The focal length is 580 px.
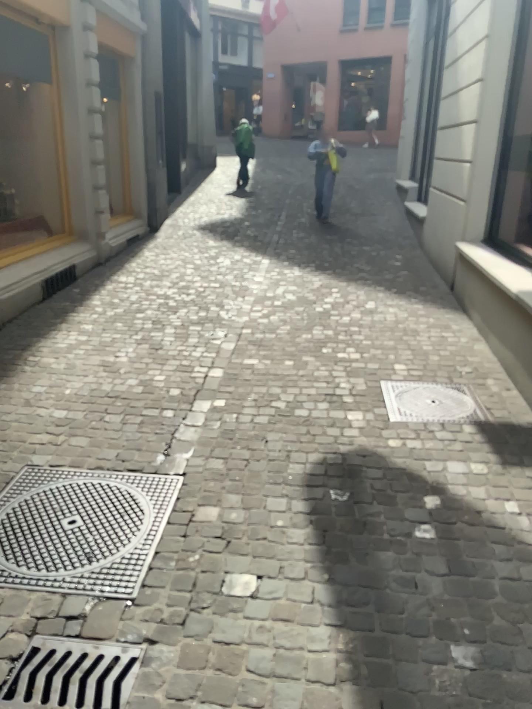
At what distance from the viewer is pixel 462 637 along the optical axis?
6.38 ft

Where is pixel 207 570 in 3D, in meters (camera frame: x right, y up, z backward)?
(-0.22, -0.87, -2.25)

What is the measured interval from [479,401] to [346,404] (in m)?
0.84

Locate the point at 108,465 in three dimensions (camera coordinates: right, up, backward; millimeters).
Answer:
(-804, -608, -2969)

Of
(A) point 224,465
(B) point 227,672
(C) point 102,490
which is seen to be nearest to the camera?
(B) point 227,672

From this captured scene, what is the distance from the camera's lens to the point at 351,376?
407cm

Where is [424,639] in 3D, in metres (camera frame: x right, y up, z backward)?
(0.53, -0.98, -1.94)

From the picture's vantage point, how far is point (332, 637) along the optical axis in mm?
1949

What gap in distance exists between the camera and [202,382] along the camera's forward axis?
3979 millimetres

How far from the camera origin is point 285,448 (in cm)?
315

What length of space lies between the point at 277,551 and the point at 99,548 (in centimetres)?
73

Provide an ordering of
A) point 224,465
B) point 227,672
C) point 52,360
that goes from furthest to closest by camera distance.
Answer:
point 52,360 > point 224,465 > point 227,672

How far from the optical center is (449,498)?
269 cm

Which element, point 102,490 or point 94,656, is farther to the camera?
point 102,490

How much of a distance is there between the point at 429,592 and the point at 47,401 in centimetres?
251

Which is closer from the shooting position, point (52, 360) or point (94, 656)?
point (94, 656)

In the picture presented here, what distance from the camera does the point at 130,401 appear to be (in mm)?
3660

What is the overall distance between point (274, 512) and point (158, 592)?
2.17ft

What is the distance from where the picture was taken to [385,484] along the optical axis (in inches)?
111

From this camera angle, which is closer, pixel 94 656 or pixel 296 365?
pixel 94 656

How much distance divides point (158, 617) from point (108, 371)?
7.64 ft

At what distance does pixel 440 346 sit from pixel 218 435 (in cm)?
216

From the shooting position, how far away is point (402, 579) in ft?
7.22
